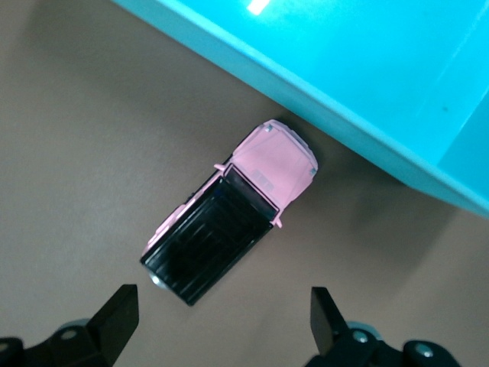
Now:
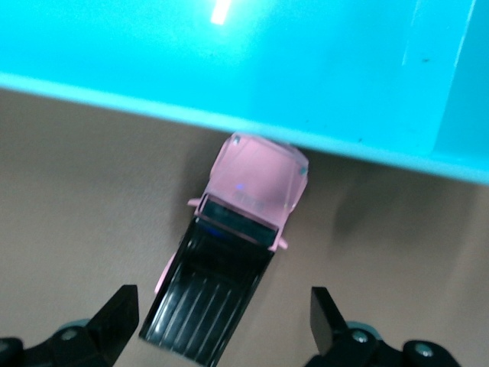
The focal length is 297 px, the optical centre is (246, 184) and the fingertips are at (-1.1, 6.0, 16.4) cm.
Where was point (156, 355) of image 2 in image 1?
[145, 282]
